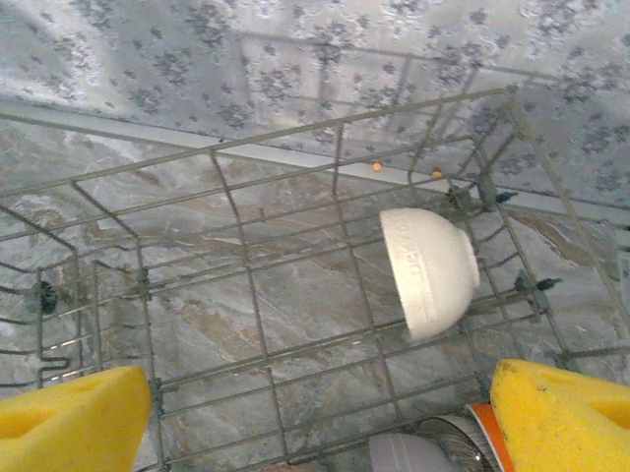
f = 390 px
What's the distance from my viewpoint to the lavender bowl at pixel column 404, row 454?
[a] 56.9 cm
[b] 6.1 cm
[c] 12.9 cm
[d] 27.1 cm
[d] 27.1 cm
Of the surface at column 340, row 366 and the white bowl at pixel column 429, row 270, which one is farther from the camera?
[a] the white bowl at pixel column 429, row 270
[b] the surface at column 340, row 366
[b] the surface at column 340, row 366
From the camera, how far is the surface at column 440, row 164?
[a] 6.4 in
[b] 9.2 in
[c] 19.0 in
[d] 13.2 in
[c] 19.0 in
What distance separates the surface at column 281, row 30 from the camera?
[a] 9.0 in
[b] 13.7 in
[b] 13.7 in
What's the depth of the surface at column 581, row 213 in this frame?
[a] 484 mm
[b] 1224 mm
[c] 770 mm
[a] 484 mm
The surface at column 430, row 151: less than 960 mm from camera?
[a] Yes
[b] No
[a] Yes
